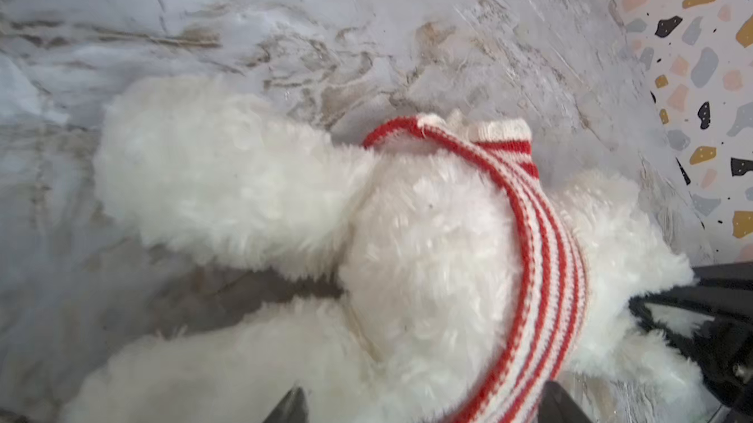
How far are you from the striped sweater seen at x=549, y=260? Measure from the fingertips.
a: 152 millimeters
b: 84 millimeters
c: 273 millimeters
d: 491 millimeters
=> b
